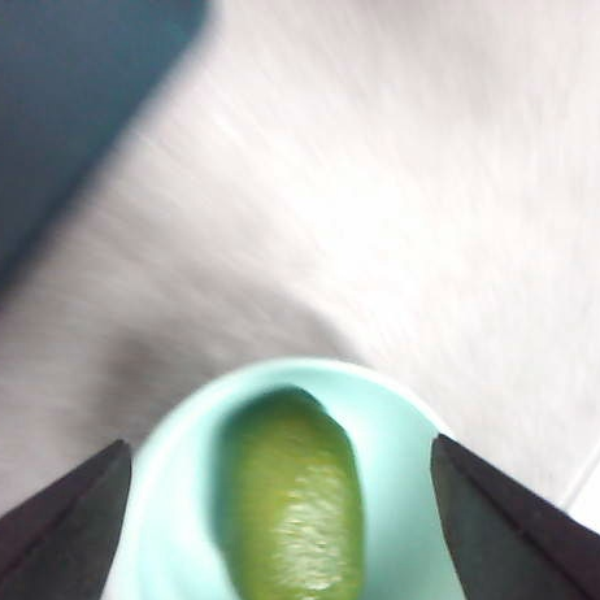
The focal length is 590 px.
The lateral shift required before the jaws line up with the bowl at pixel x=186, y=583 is 0.039 meters left.
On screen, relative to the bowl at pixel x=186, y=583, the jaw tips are higher.
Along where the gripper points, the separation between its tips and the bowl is 0.075 meters.
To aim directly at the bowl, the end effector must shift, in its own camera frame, down.
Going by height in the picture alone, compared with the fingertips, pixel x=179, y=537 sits lower.
